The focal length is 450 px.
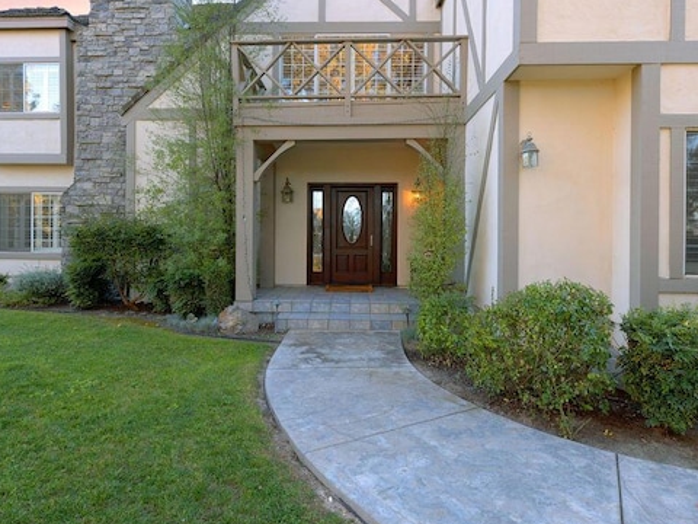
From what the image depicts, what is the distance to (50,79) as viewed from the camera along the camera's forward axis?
35.7ft

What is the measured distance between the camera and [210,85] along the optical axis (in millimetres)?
7779

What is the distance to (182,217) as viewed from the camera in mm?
7890

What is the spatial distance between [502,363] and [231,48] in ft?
21.0

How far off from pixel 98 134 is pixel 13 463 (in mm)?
9122

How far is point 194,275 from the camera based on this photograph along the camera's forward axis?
778 centimetres

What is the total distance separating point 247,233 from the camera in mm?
7618

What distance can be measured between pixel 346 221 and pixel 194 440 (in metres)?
7.01

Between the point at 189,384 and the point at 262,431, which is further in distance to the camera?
the point at 189,384

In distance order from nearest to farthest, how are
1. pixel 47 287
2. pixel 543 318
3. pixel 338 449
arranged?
pixel 338 449, pixel 543 318, pixel 47 287

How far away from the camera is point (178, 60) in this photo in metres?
8.12

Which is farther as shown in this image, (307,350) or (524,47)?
(307,350)

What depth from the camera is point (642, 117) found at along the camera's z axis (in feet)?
15.4

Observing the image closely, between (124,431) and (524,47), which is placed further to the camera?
(524,47)

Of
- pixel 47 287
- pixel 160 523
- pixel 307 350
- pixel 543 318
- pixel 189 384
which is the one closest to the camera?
pixel 160 523

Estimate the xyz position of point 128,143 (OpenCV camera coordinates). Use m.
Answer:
(-4.80, -2.58, 9.60)

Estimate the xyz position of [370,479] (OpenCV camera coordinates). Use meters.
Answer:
(0.13, 1.37, 2.89)

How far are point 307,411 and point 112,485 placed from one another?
1.64m

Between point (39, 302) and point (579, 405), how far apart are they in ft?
32.5

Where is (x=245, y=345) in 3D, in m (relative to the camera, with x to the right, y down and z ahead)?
(-1.48, 1.19, 6.41)

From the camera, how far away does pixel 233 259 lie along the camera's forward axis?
26.0ft

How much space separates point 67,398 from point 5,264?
383 inches

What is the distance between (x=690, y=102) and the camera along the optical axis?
15.5 feet
